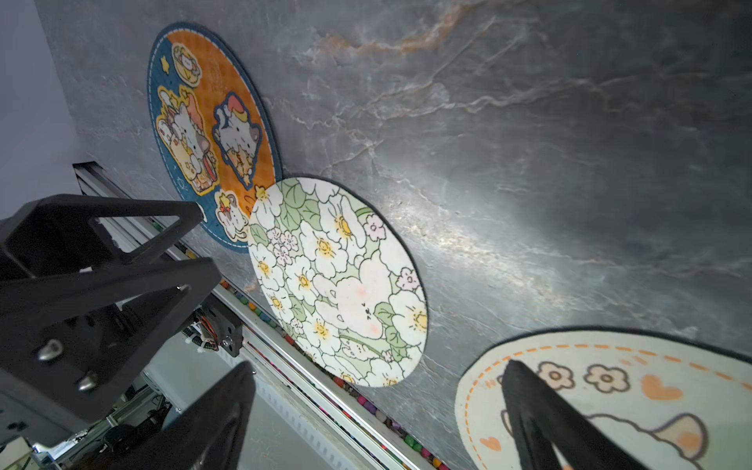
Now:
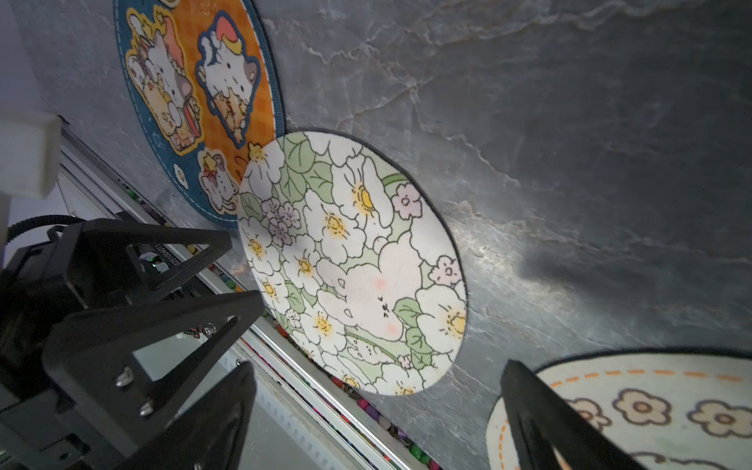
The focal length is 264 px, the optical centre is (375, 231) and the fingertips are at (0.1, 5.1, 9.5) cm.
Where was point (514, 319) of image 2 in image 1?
[460, 313]
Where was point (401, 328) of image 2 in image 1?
[381, 327]
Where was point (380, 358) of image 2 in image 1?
[368, 355]
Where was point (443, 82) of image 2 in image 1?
[389, 143]
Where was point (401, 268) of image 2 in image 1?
[376, 279]
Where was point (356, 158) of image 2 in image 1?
[335, 196]
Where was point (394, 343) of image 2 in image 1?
[377, 340]
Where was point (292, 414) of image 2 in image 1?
[301, 414]
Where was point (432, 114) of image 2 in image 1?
[385, 165]
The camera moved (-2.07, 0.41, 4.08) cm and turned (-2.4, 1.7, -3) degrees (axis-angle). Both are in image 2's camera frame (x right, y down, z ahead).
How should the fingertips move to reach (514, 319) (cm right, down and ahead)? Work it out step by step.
In image 1: (460, 313)
Lens distortion: small
Without the rotation = (460, 313) rotated by (2.4, -1.7, 3) degrees = (446, 304)
Disparity in x = 446 − 514 = -68 px
Pixels from centre = 446 − 375 = 71 px
Depth = (focal length × move right − pixels from centre × move ahead) / disparity = (264 × (-2.07) − 71 × 4.08) / (-68) = (-546.48 − 289.68) / (-68) = -836.16 / (-68) = 12.3 cm
Right of the camera ≈ 6.5 cm
Down from the camera ≈ 3.8 cm
Offset = (right, down, depth) − fingertips = (6.5, 3.8, 12.3) − (0.1, 5.1, 9.5) = (6.4, -1.3, 2.8) cm
Between the fingers? no
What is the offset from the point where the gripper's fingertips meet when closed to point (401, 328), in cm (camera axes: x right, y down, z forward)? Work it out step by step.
In image 1: (381, 327)
Lens distortion: small
Without the rotation = (381, 327) rotated by (2.4, -1.7, 3) degrees = (368, 315)
Disparity in x = 368 − 401 = -33 px
Pixels from centre = 368 − 375 = -7 px
Depth = (focal length × move right − pixels from centre × move ahead) / disparity = (264 × (-2.07) − (-7) × 4.08) / (-33) = (-546.48 − (-28.56)) / (-33) = -517.92 / (-33) = 15.7 cm
Right of the camera ≈ 1.6 cm
Down from the camera ≈ 5.4 cm
Offset = (right, down, depth) − fingertips = (1.6, 5.4, 15.7) − (0.1, 5.1, 9.5) = (1.5, 0.3, 6.2) cm
Between the fingers? no
